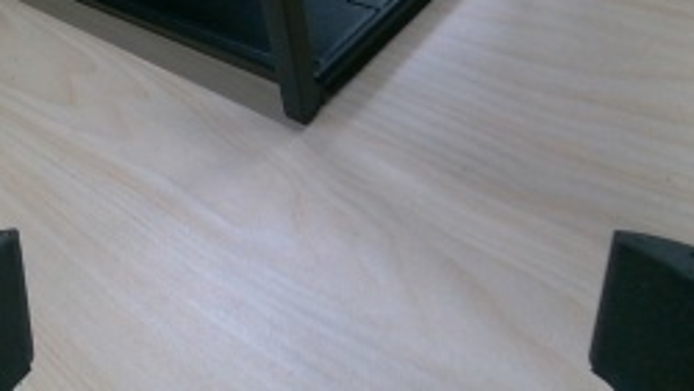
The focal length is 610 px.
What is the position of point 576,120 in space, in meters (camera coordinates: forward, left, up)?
(0.214, -0.074, 0.025)

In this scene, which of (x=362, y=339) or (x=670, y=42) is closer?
(x=362, y=339)

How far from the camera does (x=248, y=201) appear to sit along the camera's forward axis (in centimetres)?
19.9

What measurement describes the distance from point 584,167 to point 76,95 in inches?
7.67

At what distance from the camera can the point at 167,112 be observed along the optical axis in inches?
9.10

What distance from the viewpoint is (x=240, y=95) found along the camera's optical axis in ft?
0.769

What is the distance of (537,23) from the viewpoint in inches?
9.84

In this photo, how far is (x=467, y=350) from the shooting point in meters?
0.161

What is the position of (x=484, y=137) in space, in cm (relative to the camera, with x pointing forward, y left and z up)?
(21.1, -4.5, 1.9)

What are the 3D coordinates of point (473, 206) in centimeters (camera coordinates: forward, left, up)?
(19.3, -3.8, -0.4)

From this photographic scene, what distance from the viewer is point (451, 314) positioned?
16.8 centimetres

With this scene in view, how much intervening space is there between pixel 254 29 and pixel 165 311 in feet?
0.390

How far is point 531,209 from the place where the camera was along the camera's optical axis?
19.1 cm

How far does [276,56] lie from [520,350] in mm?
115

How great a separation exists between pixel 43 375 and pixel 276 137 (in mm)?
111

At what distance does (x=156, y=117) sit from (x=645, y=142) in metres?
0.170

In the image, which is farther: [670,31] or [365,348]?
[670,31]

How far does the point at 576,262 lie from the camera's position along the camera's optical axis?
178 mm

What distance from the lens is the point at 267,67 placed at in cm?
22.0

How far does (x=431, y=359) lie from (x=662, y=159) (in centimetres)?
10.0
